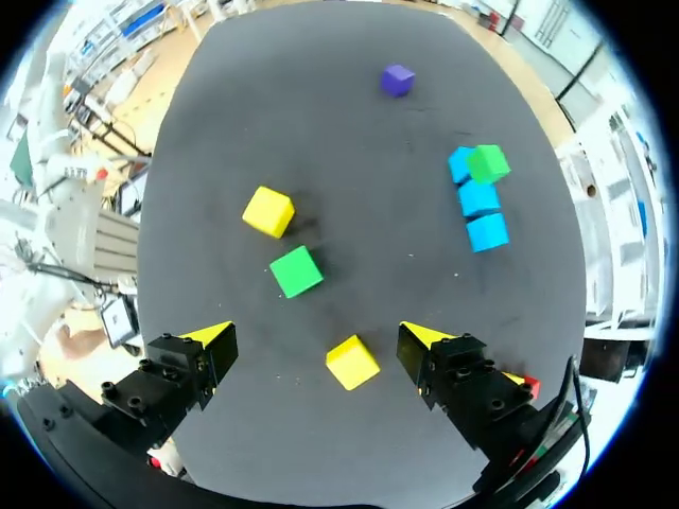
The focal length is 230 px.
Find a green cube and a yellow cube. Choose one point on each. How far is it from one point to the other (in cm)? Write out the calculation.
Green cube: pixel (295, 270), depth ≈ 16.3 cm
Yellow cube: pixel (270, 211), depth ≈ 17.1 cm
Offset across the image ≈ 5.0 cm
Depth offset = 17.1 - 16.3 = 0.8 cm
Straight-line distance = sqrt(offset across the image^2 + depth offset^2) = sqrt(5.0^2 + 0.8^2) = 5.1 cm
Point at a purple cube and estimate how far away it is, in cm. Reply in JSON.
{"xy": [397, 79], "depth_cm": 20.2}
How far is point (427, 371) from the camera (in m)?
0.073
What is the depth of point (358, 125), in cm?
21.8
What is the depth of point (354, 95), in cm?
22.8
